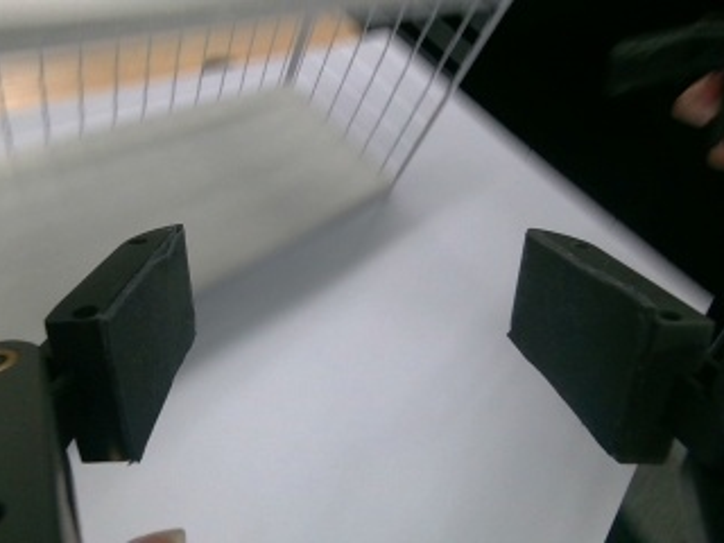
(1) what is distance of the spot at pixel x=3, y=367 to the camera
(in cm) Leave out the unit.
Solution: 6.3
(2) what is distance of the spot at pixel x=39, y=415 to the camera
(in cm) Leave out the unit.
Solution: 5.5
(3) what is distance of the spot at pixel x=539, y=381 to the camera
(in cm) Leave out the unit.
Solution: 40.8
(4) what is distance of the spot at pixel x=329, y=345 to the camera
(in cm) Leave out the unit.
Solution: 34.2
